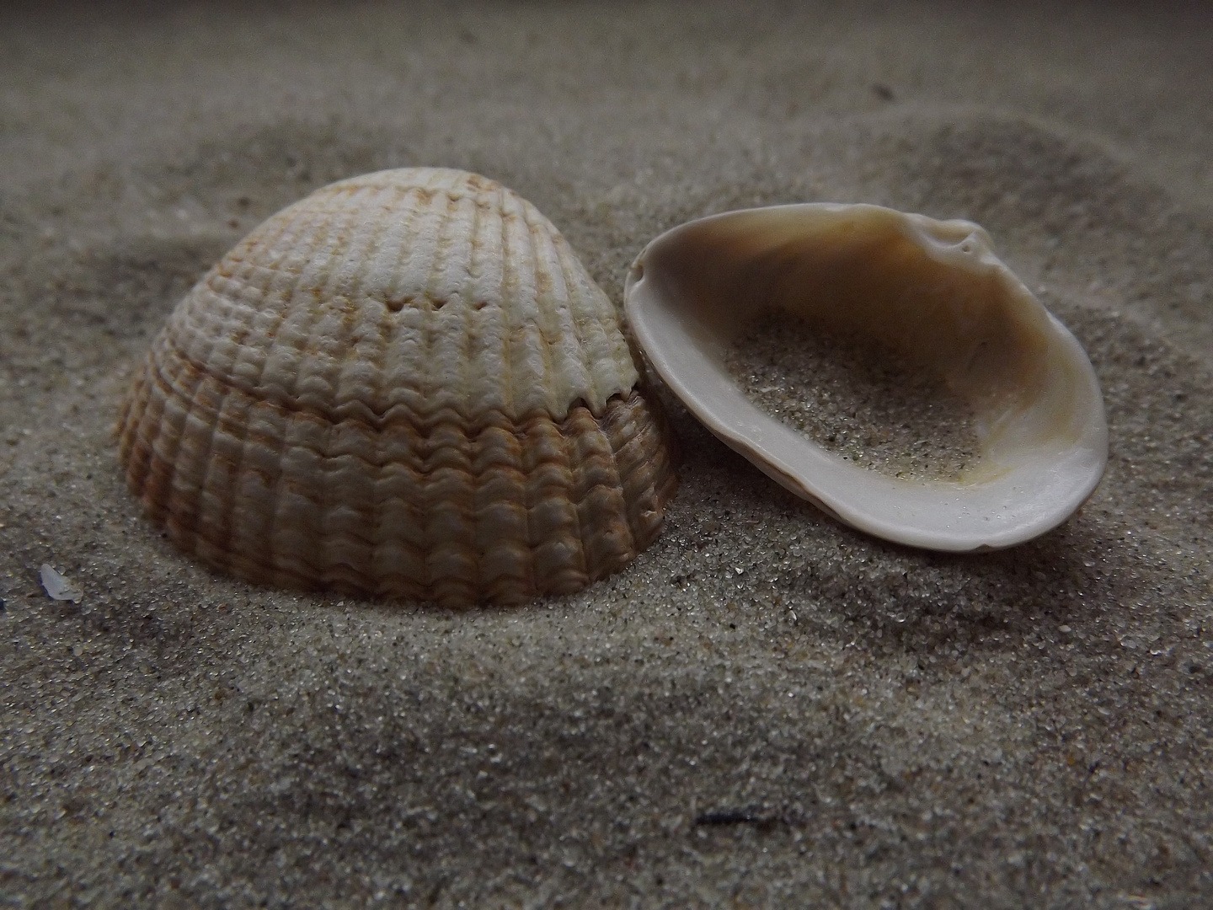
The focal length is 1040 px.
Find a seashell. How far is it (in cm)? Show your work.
Location: (400, 400)
Edges: (134, 381), (662, 425)
Span in pixels = √((662 - 134)² + (425 - 381)²) = 530 px
Physical span ≈ 3.3 cm
Depth = focal length · physical span / span in pixels = 1040 · 3.3 / 530 = 6.5 cm
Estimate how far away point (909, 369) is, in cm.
7.6
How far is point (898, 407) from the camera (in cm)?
7.4
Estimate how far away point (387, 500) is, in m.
0.06
